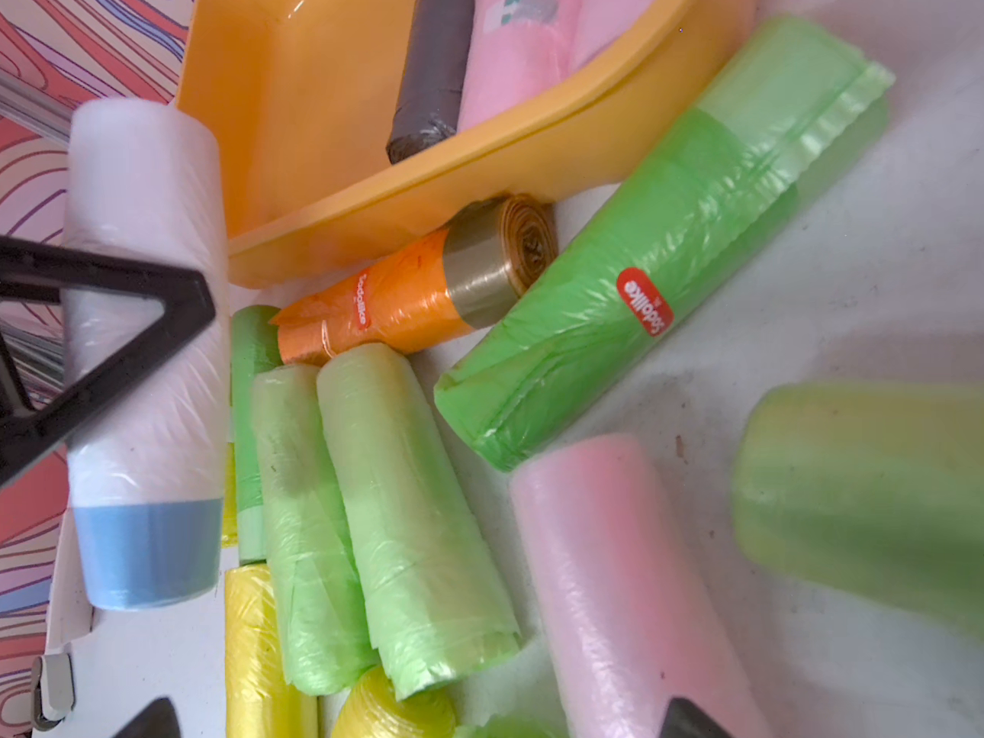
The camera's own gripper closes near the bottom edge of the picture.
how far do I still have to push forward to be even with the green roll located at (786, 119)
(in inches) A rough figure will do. 4in
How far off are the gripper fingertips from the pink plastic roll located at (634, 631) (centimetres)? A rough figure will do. 7cm
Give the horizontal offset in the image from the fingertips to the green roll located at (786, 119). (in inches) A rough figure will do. right 4in
